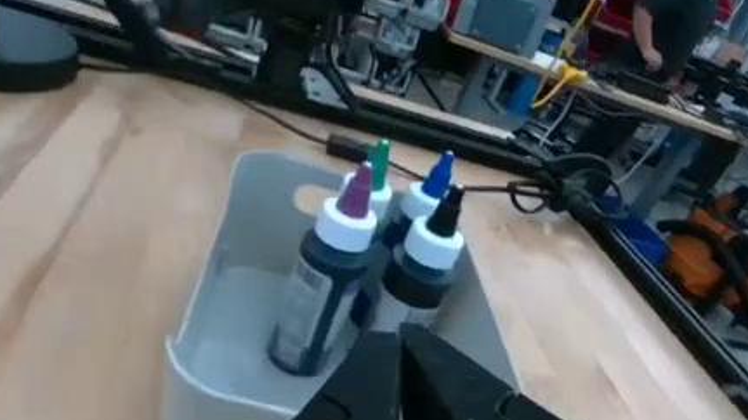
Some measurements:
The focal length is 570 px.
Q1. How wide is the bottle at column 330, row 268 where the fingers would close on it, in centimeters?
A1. My estimate is 3.1 cm.

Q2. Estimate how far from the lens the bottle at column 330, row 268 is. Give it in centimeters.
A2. Roughly 26.7 cm.

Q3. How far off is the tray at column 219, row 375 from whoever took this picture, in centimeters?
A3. The depth is 28.6 cm.

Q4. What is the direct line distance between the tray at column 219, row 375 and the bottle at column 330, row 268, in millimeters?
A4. I'd say 82 mm.

